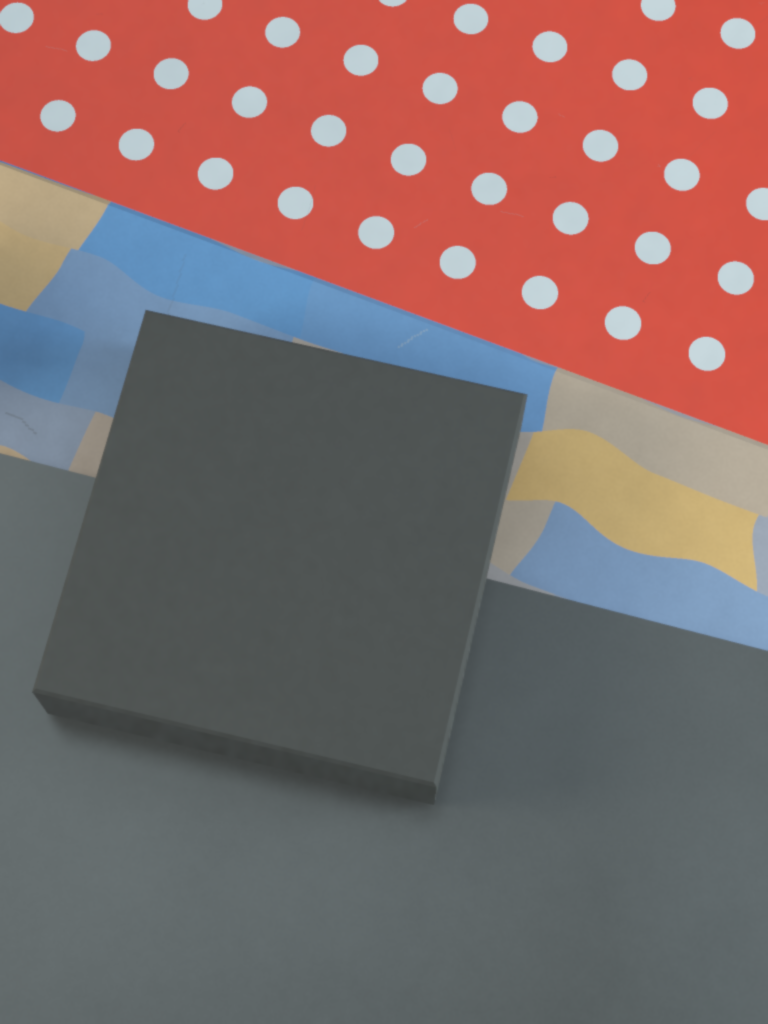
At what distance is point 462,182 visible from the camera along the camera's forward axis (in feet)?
4.489

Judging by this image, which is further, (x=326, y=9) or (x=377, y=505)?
(x=326, y=9)

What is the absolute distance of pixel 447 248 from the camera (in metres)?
1.353

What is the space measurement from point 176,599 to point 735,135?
100.2 cm

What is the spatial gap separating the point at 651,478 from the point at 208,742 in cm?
12.4

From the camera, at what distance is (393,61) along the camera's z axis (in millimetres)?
1396

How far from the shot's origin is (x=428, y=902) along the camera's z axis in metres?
0.460

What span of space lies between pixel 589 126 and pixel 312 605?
978mm

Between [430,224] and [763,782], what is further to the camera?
[430,224]

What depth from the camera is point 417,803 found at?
1.532 ft

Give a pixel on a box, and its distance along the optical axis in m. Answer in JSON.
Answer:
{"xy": [284, 556], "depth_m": 0.460}

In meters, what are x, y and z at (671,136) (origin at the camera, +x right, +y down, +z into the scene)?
(0.193, -0.252, 1.379)

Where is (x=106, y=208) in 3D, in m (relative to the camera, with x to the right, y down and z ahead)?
(-0.069, -0.076, 0.514)

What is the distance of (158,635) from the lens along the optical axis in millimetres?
454

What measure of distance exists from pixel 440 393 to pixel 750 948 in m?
0.143

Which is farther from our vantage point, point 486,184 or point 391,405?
point 486,184

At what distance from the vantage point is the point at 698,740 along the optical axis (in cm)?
47.2

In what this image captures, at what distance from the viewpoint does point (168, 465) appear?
0.467m
